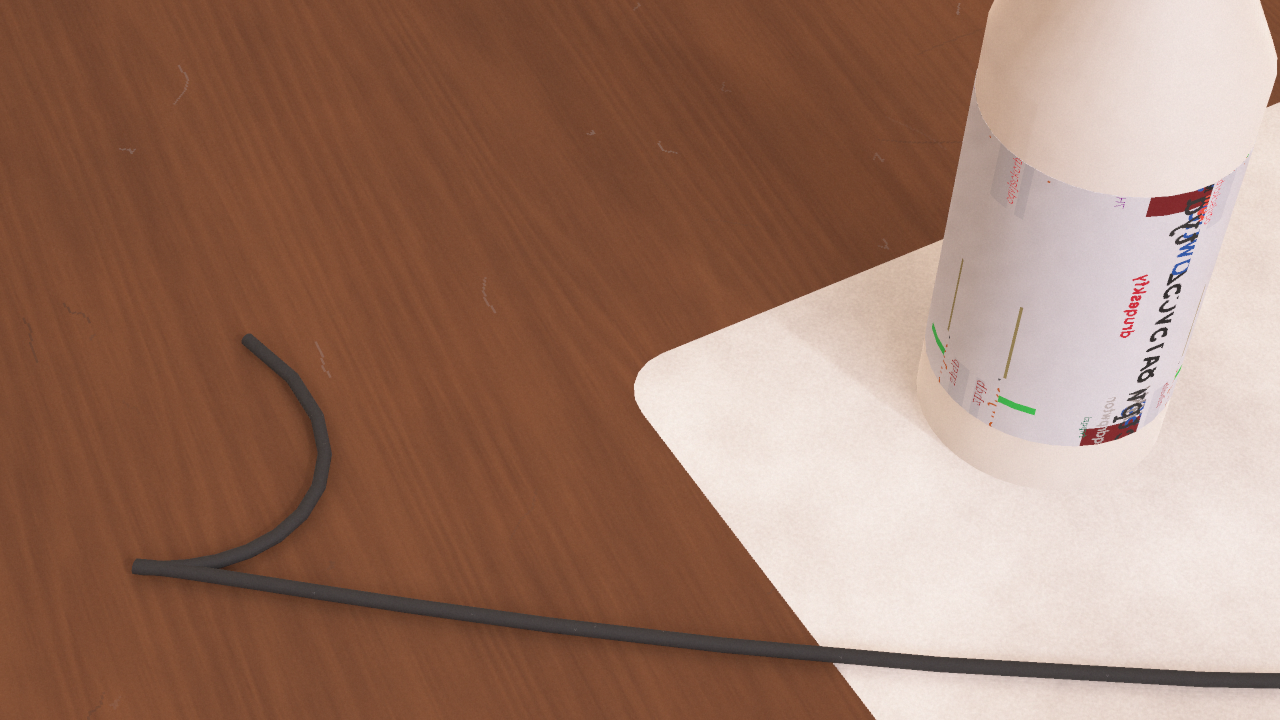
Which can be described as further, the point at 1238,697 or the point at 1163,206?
the point at 1238,697

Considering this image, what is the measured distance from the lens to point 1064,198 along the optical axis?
0.419m

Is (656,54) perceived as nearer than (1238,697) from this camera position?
No

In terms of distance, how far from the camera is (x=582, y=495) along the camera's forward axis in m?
0.473

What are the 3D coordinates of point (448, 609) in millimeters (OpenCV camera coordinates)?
(-39, 51, 447)

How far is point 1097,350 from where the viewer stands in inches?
17.54

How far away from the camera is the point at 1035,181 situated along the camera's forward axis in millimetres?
420

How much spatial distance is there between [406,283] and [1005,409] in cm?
14.4

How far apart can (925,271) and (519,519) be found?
12.2 centimetres

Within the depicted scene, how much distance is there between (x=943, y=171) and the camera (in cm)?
54.8

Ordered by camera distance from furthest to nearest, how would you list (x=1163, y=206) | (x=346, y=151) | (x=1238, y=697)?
(x=346, y=151)
(x=1238, y=697)
(x=1163, y=206)

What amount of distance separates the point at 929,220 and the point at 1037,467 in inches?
3.37

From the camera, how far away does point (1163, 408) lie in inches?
18.72

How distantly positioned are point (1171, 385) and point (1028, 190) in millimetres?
72

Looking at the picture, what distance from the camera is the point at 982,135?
16.91 inches

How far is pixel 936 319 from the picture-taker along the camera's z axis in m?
0.474

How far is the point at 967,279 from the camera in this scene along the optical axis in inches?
17.81

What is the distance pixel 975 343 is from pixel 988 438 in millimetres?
25

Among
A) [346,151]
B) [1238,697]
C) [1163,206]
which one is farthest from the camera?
[346,151]

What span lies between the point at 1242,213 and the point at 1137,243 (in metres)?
0.130

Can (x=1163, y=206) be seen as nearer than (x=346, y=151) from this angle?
Yes

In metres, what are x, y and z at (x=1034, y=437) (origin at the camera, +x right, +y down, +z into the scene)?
(0.084, 0.017, 0.467)

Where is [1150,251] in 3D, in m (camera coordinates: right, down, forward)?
(0.099, -0.021, 0.426)
